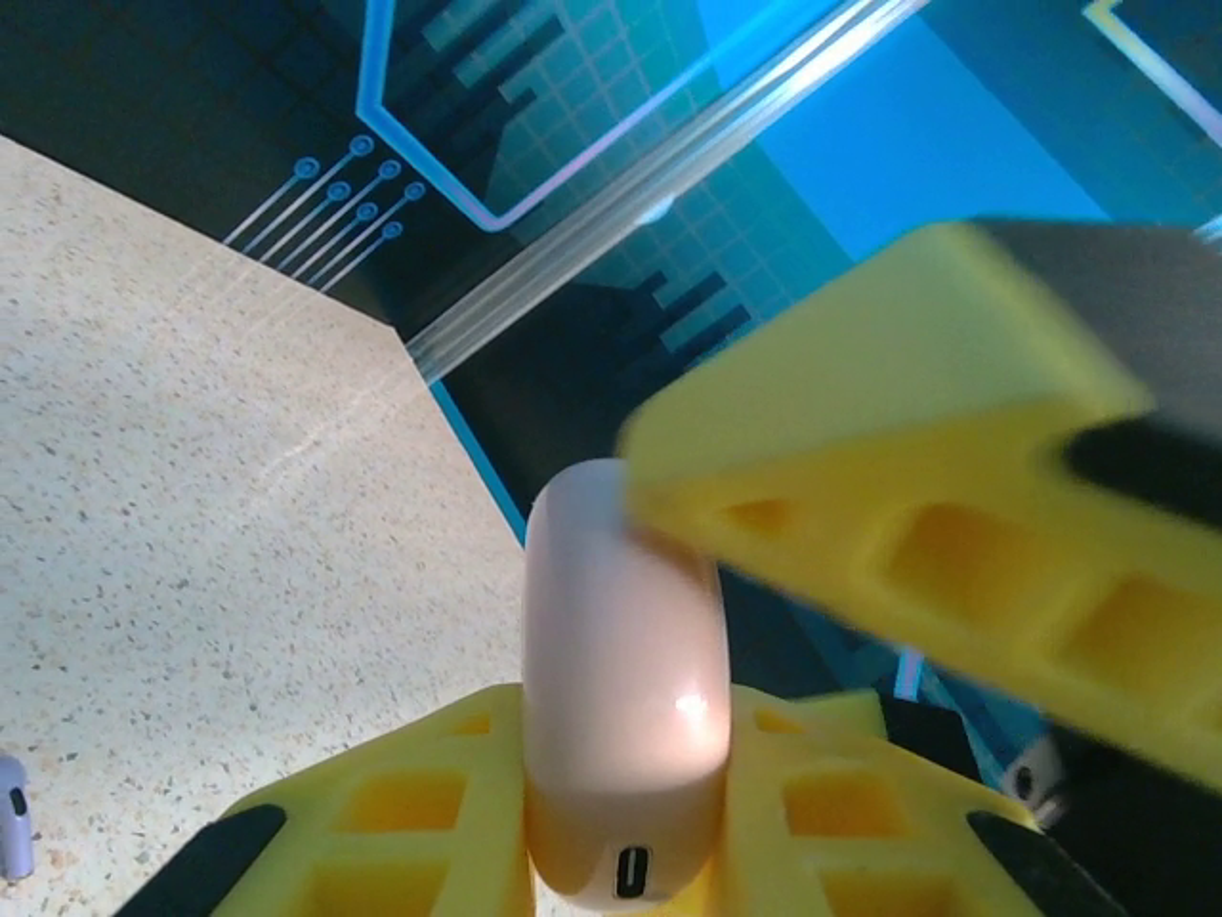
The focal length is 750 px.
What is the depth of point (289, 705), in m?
0.33
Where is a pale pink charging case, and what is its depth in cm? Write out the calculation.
Pixel: (621, 633)
Endpoints: (524, 684), (730, 684)
Size in pixels = 730 − 524 = 206 px
Actual size ≈ 1.9 cm
Depth = focal length × actual size / size in pixels = 750 × 1.9 / 206 = 6.9 cm
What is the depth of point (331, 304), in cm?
65.7
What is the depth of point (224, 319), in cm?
48.2
